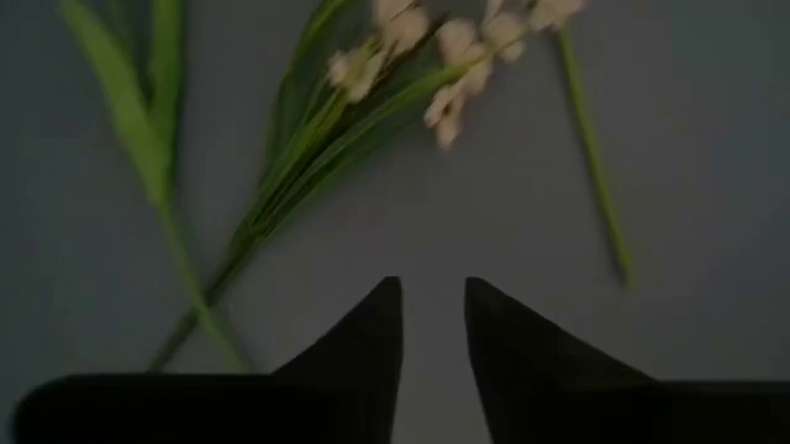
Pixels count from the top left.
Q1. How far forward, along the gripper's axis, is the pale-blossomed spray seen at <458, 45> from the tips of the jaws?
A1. Roughly 10.0 centimeters.

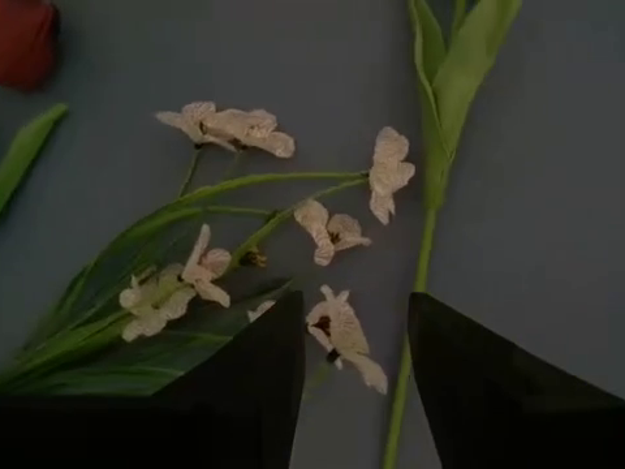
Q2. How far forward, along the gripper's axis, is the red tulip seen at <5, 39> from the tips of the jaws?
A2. Roughly 9.7 centimeters.

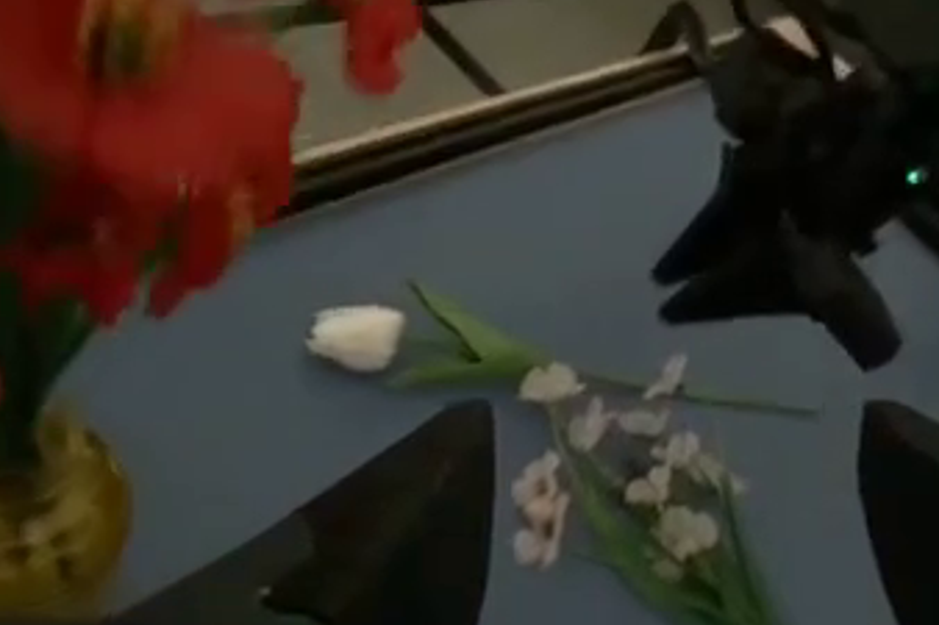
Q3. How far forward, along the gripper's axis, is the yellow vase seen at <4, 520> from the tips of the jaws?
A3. Roughly 11.2 centimeters.

